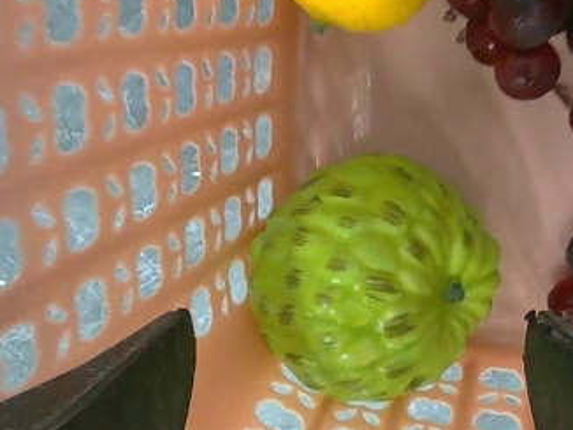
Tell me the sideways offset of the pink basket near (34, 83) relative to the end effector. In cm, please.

left: 6.1

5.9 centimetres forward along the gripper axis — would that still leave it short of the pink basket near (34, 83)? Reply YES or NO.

NO

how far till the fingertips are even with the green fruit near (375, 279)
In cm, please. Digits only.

2.9

